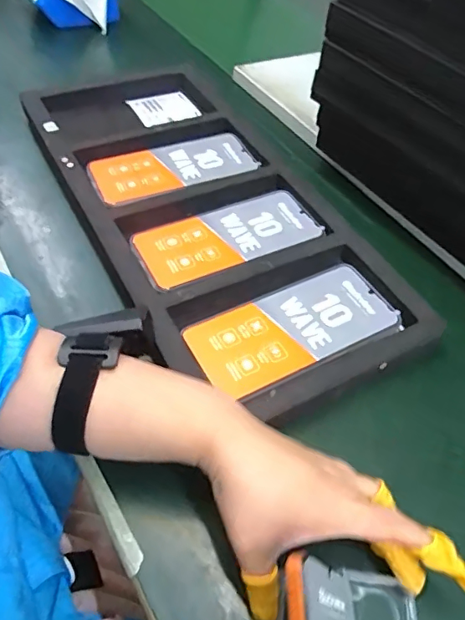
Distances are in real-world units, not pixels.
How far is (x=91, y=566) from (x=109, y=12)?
0.766 meters

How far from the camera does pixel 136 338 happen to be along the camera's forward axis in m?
0.351

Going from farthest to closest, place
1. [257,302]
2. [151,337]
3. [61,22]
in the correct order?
1. [61,22]
2. [257,302]
3. [151,337]

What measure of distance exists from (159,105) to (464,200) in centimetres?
38.8

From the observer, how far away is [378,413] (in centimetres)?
38.5

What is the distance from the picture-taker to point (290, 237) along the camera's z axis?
1.533 feet

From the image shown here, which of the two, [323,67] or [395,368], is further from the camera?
[323,67]

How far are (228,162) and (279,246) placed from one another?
0.442 ft

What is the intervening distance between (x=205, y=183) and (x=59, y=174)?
0.150 m

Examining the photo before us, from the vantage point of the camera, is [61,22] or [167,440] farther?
[61,22]

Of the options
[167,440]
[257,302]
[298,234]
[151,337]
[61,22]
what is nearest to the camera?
[167,440]

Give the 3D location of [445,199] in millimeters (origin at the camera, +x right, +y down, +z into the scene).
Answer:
(188, -98, 439)

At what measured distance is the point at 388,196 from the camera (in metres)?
0.512

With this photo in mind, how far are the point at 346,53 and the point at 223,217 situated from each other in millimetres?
185

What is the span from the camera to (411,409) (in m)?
0.398

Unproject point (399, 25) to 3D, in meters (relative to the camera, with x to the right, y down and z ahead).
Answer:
(0.136, -0.232, 0.405)

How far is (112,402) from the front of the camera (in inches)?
11.56

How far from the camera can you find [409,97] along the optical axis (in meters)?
0.418

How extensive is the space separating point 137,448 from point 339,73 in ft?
1.256

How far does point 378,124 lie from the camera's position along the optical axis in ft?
1.483

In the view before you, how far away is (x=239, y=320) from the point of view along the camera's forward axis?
15.88 inches

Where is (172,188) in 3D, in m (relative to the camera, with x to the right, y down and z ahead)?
(-0.061, -0.124, 0.507)

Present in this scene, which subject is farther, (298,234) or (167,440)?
(298,234)
